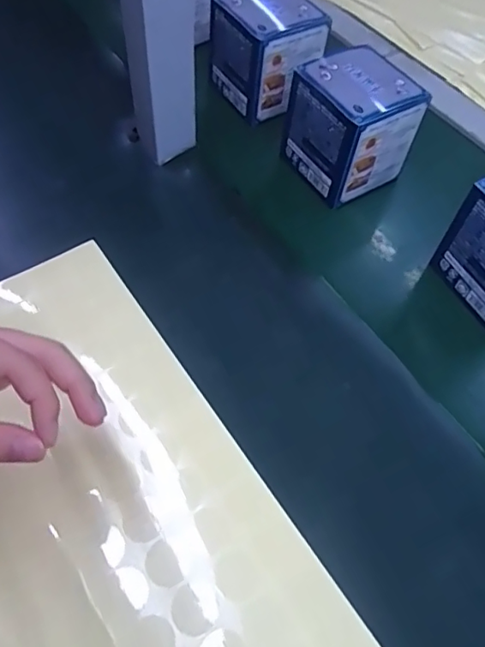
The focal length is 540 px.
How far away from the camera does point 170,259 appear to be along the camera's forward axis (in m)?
0.434

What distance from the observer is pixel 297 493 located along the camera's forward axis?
0.352 m

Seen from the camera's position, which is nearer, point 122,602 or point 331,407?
point 122,602

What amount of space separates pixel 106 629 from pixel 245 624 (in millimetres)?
73

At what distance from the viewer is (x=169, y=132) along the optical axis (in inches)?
18.04

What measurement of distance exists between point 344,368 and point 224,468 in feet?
0.352

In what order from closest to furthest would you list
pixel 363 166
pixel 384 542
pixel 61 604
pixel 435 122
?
pixel 61 604, pixel 384 542, pixel 363 166, pixel 435 122

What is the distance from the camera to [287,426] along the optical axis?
1.200ft

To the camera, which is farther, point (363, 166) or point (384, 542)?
point (363, 166)

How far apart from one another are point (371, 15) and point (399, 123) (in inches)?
12.20

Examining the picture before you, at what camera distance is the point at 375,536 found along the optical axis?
0.340 meters

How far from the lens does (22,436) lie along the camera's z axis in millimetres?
241

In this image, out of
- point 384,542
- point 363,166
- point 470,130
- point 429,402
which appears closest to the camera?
point 384,542

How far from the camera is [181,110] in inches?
17.75

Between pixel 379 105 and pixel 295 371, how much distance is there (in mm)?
211

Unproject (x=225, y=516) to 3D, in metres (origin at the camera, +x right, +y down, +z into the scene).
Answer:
(-0.010, 0.112, 0.331)

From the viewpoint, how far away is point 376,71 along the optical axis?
0.420m

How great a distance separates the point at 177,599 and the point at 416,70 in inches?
22.01

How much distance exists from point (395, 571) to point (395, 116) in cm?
31.7

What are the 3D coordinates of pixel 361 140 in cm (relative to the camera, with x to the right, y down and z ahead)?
(9.1, -14.2, 40.6)

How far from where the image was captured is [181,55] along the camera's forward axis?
1.371 ft

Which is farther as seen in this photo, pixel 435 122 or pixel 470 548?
pixel 435 122

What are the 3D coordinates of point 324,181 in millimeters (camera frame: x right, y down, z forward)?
(70, -123, 458)
